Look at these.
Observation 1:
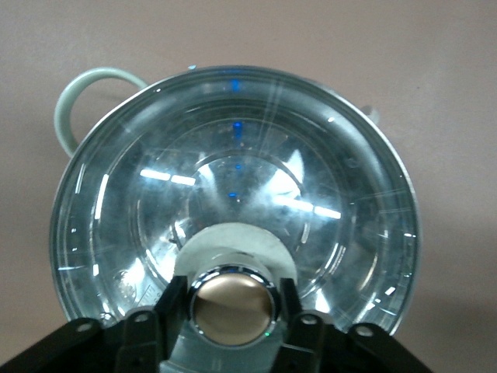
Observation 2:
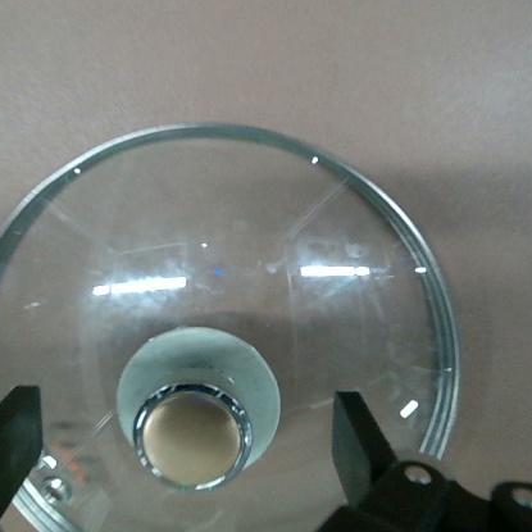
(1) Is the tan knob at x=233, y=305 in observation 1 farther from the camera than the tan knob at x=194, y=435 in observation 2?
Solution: Nope.
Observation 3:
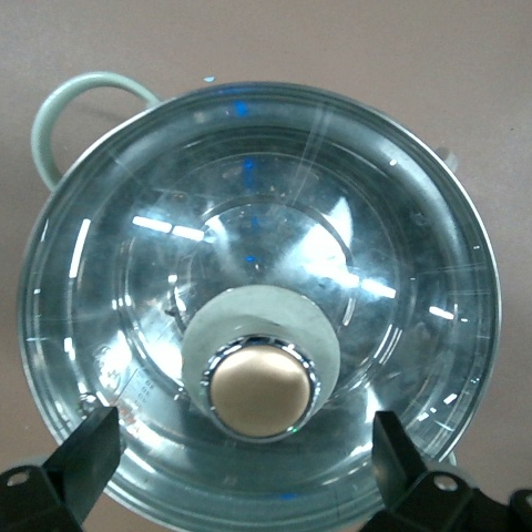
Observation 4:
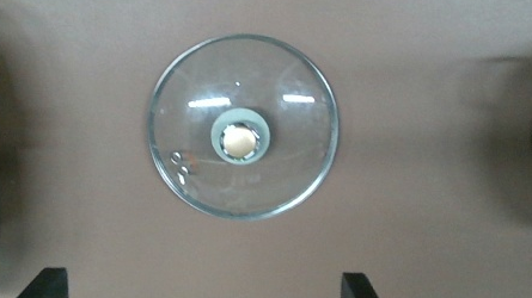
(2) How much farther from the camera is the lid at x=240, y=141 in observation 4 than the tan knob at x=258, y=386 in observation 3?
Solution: 14.7 inches.
